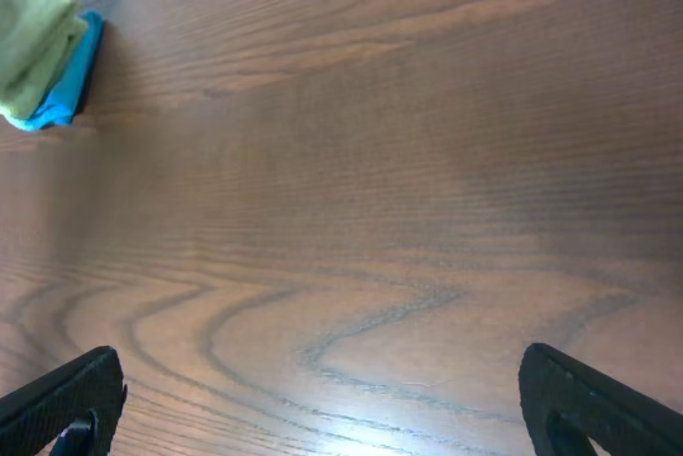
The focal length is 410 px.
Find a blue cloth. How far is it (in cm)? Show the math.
Position in the image: (56, 112)
Endpoints: (30, 131), (101, 34)
Size in pixels = sqrt((101 - 30)^2 + (131 - 34)^2) = 120 px
True size ≈ 15.7 cm
Depth = focal length * true size / size in pixels = 410 * 15.7 / 120 = 53.6 cm
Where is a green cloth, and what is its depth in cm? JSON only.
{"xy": [24, 32], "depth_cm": 46.9}
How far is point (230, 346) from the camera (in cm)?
31.0
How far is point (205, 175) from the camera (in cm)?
36.9
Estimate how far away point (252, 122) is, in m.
0.36
